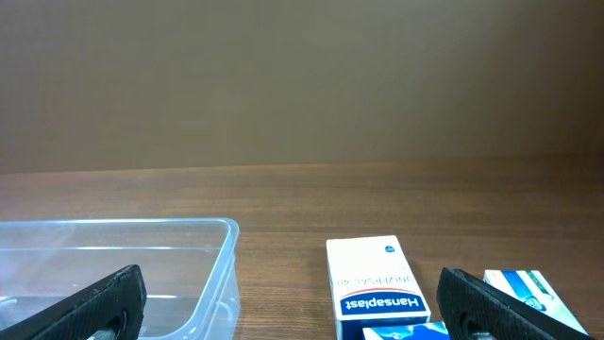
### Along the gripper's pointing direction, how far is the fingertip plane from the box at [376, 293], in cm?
13.6 cm

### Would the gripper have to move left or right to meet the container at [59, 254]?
left

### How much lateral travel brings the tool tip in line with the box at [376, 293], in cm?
right 7.0 cm

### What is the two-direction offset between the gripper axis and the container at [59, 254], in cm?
left 25.2 cm, then down 14.3 cm

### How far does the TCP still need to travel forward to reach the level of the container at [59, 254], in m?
0.178 m

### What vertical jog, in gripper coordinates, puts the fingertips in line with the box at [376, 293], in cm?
down 14.8 cm

